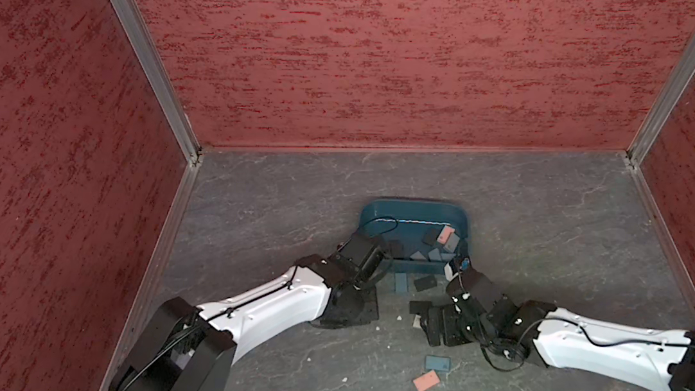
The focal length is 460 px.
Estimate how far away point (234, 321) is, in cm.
49.5
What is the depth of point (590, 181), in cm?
117.9
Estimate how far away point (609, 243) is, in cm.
106.1
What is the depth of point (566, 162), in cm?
122.1
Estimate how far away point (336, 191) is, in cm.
115.4
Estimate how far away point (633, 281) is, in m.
0.996
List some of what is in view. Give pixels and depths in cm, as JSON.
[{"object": "pink eraser", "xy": [430, 380], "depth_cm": 85.4}]
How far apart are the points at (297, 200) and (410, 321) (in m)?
0.410
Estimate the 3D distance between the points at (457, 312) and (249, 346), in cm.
31.4
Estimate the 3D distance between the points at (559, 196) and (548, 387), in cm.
47.2
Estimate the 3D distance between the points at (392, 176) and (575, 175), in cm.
46.7
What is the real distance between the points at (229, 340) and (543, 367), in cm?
40.2
